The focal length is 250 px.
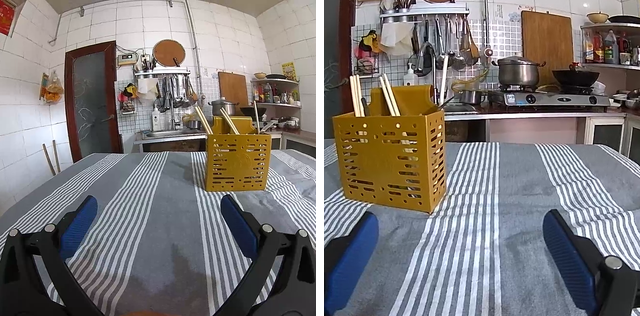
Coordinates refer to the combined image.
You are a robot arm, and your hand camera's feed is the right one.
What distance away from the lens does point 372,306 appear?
0.526 ft

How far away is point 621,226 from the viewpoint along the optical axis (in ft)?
0.843

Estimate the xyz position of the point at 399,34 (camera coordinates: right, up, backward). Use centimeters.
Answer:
(-49.5, 75.7, -130.0)

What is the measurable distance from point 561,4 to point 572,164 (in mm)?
1714

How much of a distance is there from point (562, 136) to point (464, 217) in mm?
1150

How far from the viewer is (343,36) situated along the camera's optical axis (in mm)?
1345

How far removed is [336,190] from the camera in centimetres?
35.4

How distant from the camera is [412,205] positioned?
321mm

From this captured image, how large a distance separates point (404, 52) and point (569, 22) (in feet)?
4.198

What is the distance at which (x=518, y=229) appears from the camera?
0.912 ft

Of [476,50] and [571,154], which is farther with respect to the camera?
[476,50]

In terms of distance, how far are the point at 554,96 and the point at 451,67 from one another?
0.690 meters

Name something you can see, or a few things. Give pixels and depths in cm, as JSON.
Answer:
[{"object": "stove", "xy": [551, 101], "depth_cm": 126.5}]

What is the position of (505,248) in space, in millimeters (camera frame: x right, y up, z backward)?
(26, -96, -245)

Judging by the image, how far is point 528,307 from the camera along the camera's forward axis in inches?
6.67

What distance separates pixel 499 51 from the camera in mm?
1608

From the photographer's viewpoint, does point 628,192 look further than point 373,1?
No

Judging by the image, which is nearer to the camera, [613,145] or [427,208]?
[427,208]
